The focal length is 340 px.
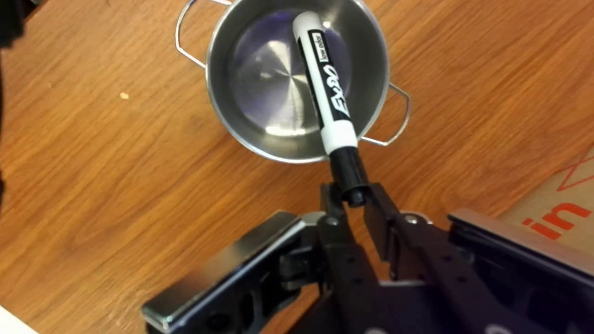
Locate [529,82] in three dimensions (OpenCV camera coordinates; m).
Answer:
(0.171, -0.064, 0.251)

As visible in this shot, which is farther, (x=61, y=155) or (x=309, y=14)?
(x=61, y=155)

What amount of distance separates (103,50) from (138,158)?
0.248 feet

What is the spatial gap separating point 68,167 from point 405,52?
0.254m

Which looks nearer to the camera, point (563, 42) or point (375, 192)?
point (375, 192)

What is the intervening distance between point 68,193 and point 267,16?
0.191 metres

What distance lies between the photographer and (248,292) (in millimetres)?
93

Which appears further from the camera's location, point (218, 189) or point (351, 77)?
point (218, 189)

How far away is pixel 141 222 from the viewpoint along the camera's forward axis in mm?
259

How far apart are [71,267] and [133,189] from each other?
0.267 feet

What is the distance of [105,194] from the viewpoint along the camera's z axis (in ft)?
0.823

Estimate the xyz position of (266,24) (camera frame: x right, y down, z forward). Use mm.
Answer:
(-21, -95, 224)

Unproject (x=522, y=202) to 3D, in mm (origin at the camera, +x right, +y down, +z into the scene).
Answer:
(182, 28, 276)

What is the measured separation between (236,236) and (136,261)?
8.0 centimetres

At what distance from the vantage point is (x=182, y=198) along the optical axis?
0.842 ft

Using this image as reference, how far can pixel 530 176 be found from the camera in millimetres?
269

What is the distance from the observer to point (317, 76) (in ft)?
0.600

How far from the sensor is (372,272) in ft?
0.307

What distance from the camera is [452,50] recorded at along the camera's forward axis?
243 millimetres

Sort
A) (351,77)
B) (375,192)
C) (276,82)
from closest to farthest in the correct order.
(375,192) → (351,77) → (276,82)

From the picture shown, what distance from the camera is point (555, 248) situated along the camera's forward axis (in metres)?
0.108

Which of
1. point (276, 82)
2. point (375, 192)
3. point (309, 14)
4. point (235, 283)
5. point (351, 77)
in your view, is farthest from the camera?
point (276, 82)

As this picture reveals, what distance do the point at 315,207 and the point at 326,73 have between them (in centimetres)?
11.8
